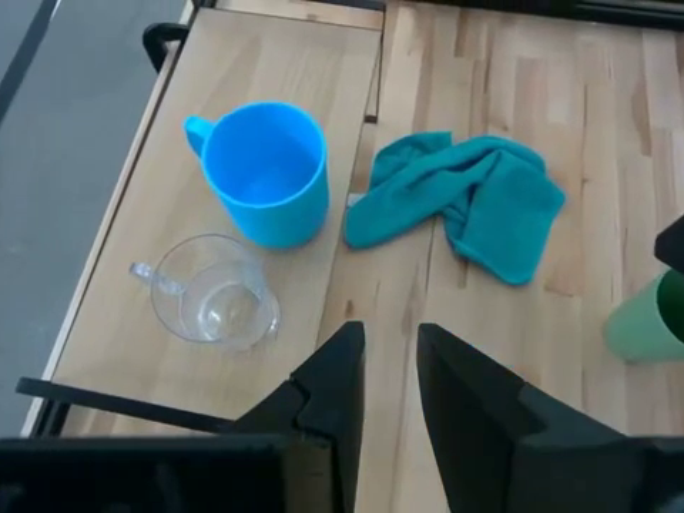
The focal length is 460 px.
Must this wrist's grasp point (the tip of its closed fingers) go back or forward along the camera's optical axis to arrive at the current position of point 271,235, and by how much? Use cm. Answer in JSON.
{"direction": "forward", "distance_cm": 25.8}

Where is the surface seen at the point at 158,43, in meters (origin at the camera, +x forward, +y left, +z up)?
(0.657, 0.260, 0.302)

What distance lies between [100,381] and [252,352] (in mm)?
127

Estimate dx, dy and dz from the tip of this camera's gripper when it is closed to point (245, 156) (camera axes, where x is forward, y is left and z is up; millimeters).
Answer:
(261, 89, 100)

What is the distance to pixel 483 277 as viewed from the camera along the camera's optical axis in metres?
0.559

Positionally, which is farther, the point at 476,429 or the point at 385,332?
the point at 385,332

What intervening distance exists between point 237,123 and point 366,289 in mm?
278

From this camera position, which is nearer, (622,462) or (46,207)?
(622,462)

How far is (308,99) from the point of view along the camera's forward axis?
0.488 meters

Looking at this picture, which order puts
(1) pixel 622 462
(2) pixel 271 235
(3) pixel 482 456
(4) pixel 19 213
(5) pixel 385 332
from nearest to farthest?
(1) pixel 622 462
(3) pixel 482 456
(2) pixel 271 235
(5) pixel 385 332
(4) pixel 19 213

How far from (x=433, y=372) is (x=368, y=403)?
0.447 metres

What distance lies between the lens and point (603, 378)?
51.3cm

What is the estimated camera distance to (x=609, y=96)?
623 millimetres

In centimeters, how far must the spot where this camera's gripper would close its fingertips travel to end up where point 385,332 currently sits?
44.0

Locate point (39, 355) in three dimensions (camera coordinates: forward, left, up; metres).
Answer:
(1.356, 0.890, -0.291)

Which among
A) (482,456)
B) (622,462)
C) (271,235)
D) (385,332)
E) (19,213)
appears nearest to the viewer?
(622,462)

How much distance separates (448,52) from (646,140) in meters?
0.292

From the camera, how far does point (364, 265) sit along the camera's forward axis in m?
0.572

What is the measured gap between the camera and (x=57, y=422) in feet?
1.617

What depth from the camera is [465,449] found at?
73mm

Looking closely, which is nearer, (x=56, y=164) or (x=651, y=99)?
(x=651, y=99)

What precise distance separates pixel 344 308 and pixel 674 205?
0.429m

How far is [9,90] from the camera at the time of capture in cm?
175.1

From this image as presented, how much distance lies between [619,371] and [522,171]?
25.6 cm

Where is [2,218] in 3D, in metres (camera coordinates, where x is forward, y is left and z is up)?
(1.538, 1.129, 0.125)

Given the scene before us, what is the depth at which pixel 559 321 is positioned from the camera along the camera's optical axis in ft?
1.760

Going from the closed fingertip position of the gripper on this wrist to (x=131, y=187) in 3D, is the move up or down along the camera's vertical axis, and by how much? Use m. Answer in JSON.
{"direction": "up", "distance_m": 0.088}
